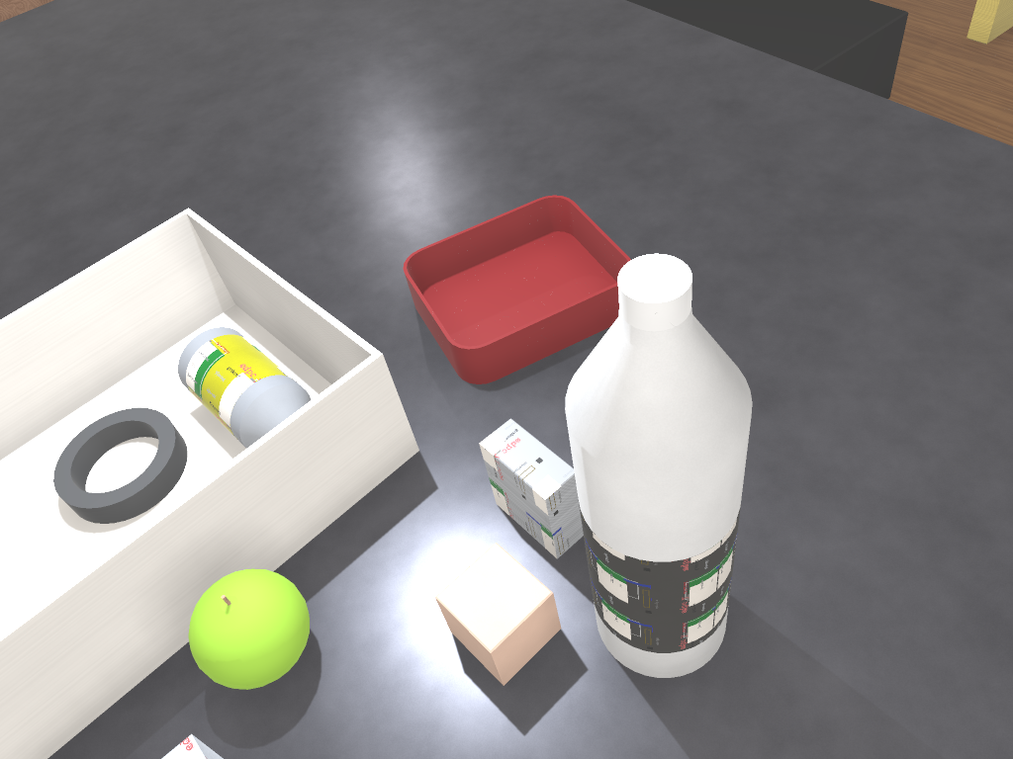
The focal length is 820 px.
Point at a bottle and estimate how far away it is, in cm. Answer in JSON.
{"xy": [238, 383], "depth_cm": 67.5}
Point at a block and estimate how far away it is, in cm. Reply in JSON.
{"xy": [500, 613], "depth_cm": 52.4}
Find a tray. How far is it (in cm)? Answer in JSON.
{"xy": [516, 288], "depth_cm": 80.2}
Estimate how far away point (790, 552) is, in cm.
58.2
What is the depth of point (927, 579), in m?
0.555
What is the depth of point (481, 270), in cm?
82.8
